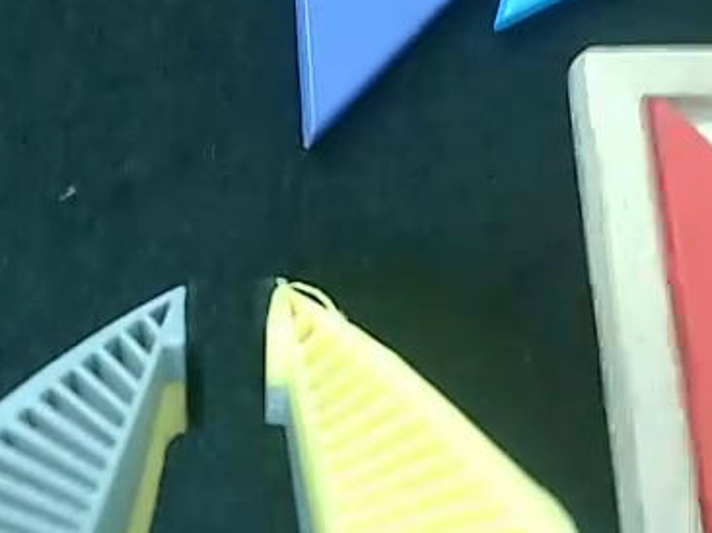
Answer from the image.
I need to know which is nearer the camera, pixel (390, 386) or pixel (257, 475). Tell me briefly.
Pixel (390, 386) is nearer the lens.

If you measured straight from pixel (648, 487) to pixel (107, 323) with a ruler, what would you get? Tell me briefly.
My estimate is 4.0 inches.

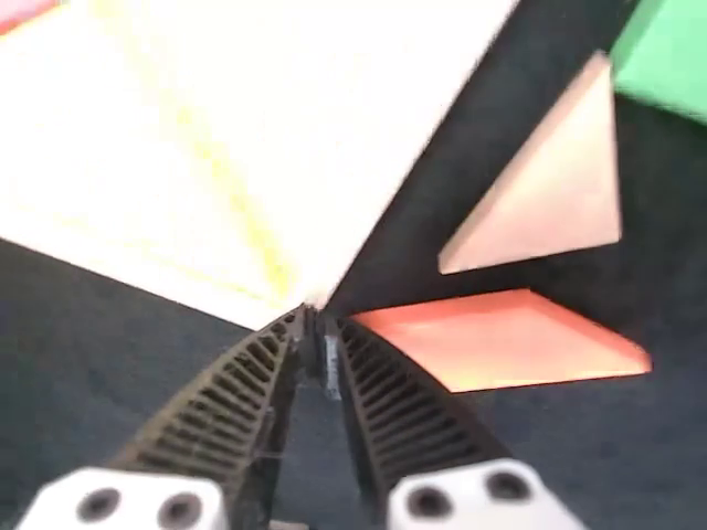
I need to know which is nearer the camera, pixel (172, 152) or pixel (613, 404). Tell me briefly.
Pixel (172, 152) is nearer the lens.

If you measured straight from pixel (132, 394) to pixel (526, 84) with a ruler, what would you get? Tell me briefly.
My estimate is 5.5 inches.

